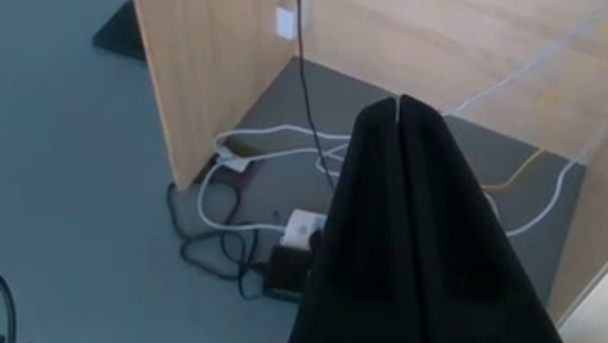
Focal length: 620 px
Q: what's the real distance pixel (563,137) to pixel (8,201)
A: 1.14 m.
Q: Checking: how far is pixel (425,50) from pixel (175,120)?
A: 0.54 m.
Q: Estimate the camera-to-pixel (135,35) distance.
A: 1.49 m.
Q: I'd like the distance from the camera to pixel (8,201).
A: 1.27 m.
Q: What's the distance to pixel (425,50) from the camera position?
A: 1.30 m.
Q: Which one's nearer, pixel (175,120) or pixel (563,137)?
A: Pixel (175,120).
